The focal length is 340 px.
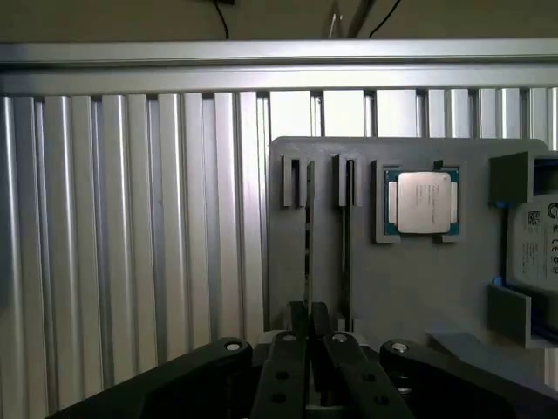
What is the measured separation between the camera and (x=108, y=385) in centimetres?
25.0

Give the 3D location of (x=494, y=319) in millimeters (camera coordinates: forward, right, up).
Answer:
(243, 155, -76)

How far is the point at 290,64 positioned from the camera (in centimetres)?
25.7

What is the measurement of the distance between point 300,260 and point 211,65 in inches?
6.20

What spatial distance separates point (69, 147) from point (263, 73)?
5.96 inches

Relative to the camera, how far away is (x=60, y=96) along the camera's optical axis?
245 mm

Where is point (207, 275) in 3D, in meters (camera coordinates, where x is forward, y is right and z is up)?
(0.252, -0.052, -0.045)

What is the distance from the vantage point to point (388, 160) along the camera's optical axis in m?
0.25

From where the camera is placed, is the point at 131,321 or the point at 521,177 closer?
the point at 521,177

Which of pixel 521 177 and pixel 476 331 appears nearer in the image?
pixel 521 177

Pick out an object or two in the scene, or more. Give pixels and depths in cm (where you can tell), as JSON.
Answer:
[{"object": "ram", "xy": [309, 236]}, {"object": "grey holder", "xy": [384, 287], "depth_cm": 24.7}]

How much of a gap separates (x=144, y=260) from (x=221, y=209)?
0.07 m

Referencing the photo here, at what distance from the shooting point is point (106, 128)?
24.8 cm

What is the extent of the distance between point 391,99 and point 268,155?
101 mm

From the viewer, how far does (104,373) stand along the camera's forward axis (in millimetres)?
249

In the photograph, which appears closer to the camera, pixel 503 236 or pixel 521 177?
pixel 521 177

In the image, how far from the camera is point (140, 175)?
250 millimetres

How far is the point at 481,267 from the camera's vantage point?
25.0cm
